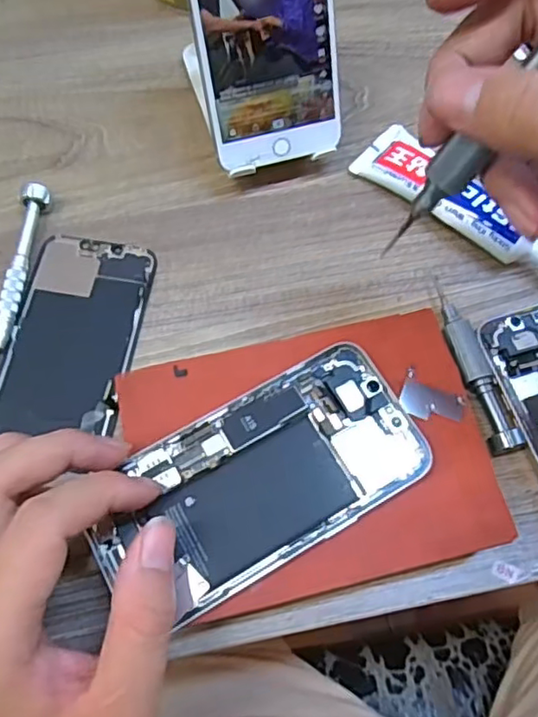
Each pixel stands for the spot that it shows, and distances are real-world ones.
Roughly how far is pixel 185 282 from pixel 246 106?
10.4cm

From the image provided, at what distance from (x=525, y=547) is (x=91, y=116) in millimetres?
358

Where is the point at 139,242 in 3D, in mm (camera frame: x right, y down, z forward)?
(-76, -69, 359)

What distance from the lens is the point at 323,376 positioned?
285mm

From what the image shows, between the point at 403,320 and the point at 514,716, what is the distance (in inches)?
13.97

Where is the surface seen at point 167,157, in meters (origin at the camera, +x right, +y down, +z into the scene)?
(-0.064, -0.127, 0.384)

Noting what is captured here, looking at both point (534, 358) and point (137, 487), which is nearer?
point (137, 487)

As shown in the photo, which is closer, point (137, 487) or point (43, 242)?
point (137, 487)

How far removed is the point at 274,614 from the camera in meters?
0.29

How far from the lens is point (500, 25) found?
0.20m

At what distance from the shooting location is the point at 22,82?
40.2cm

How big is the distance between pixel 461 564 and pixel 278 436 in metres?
0.11

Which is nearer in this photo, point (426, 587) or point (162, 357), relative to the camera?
point (426, 587)

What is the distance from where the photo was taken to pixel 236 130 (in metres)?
0.34

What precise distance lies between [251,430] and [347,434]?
1.69 inches

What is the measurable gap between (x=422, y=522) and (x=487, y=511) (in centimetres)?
2.9

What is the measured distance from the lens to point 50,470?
0.776ft

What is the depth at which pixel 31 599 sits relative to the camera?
20.9 centimetres

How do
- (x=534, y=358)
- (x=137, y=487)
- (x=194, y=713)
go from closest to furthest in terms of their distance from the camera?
(x=137, y=487)
(x=534, y=358)
(x=194, y=713)

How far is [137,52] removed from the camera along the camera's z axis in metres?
0.41

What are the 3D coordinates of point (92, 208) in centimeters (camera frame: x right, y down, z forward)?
(-10.7, -9.1, 36.8)

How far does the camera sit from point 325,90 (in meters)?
0.34

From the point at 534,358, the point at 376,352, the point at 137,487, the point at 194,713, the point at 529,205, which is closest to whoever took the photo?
the point at 529,205
